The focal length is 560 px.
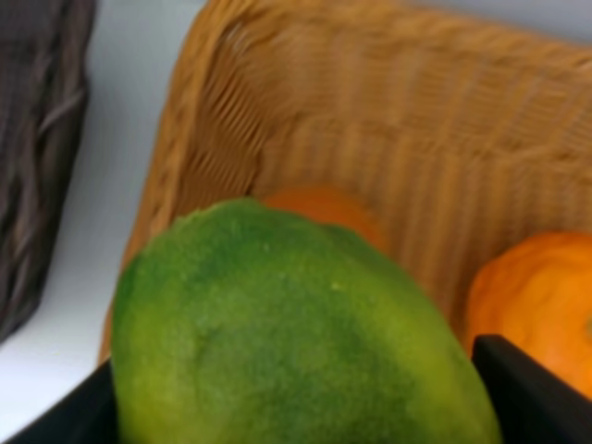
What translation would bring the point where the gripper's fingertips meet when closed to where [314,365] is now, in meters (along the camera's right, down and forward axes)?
(-0.002, -0.011, -0.041)

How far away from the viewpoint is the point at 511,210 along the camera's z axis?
0.877 feet

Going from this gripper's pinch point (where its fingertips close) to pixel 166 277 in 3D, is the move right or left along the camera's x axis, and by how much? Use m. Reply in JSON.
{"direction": "left", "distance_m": 0.025}

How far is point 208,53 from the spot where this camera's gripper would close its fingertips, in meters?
0.131

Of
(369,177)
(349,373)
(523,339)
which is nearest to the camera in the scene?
(349,373)

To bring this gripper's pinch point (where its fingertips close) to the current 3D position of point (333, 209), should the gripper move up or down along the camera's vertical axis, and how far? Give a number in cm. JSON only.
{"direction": "up", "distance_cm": 3.7}

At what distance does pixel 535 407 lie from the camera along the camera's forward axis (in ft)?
0.295

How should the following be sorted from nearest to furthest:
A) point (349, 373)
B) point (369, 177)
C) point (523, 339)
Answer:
point (349, 373), point (523, 339), point (369, 177)

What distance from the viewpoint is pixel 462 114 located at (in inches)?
9.92

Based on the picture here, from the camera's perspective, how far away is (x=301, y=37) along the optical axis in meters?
0.224

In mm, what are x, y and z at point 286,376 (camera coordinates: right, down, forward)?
(-1, 21, 78)

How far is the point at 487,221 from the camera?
26.6cm

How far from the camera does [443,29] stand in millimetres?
214

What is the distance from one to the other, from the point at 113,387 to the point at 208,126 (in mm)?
134

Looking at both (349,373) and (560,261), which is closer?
(349,373)

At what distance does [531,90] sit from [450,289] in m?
0.093

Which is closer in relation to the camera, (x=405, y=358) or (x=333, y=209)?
(x=405, y=358)

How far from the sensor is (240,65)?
222 mm

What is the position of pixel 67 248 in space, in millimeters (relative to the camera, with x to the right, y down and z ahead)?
(-109, 11, 269)

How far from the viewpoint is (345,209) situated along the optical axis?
233 millimetres

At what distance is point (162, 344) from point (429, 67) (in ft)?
0.610

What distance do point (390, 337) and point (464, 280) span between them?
0.191 m

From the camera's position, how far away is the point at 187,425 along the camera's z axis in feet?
0.254

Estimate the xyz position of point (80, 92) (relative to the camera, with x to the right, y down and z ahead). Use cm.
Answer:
(-10.2, -6.4, 26.9)

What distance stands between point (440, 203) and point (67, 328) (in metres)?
0.186

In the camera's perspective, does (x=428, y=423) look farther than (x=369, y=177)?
No
